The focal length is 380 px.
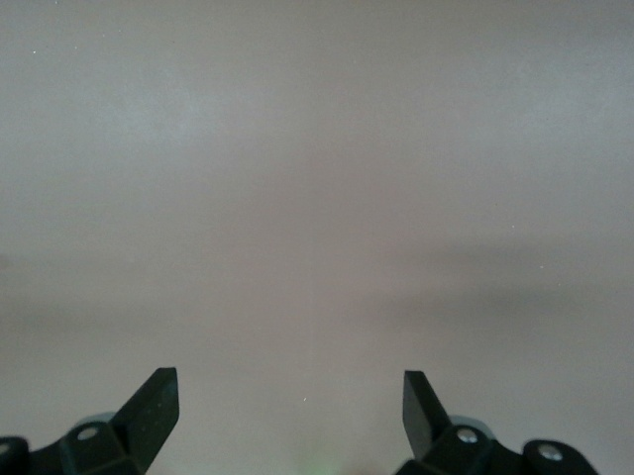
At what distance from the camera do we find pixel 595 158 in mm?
551

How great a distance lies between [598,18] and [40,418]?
1050mm

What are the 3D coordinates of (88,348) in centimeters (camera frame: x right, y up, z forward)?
(-37.5, -17.9, 61.7)

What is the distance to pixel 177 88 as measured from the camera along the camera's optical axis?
53.8cm

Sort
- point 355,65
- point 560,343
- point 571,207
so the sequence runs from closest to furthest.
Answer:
point 355,65
point 571,207
point 560,343

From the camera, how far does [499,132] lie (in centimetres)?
54.5

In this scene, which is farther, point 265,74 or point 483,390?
point 483,390

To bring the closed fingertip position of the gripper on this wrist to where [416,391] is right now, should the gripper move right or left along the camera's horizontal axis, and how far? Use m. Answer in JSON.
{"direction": "right", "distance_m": 0.044}

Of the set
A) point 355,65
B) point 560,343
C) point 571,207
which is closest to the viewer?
point 355,65

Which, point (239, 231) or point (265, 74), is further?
point (239, 231)

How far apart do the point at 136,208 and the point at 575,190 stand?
65.2cm

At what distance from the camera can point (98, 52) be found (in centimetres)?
52.9

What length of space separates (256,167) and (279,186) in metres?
0.044

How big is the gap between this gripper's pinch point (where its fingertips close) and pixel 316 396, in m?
0.507

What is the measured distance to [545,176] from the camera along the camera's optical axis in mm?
556

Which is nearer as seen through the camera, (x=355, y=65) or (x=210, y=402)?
(x=355, y=65)

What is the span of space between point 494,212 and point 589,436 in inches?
16.76

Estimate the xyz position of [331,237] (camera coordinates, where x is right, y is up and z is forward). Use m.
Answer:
(0.018, 0.002, 0.577)

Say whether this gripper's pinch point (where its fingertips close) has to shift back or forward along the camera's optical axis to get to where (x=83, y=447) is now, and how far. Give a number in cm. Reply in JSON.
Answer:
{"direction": "back", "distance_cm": 6.5}

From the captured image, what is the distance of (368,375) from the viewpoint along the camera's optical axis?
622mm

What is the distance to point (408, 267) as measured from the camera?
58.5 centimetres

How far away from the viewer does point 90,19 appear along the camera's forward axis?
1.707 feet

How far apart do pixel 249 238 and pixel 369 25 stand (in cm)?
34.5

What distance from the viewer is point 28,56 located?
1.743 ft

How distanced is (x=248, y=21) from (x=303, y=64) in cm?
9.4

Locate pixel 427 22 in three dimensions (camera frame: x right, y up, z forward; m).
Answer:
(0.147, 0.295, 0.517)

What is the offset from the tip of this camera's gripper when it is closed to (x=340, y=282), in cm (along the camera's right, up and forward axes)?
(4.3, -0.7, 42.7)
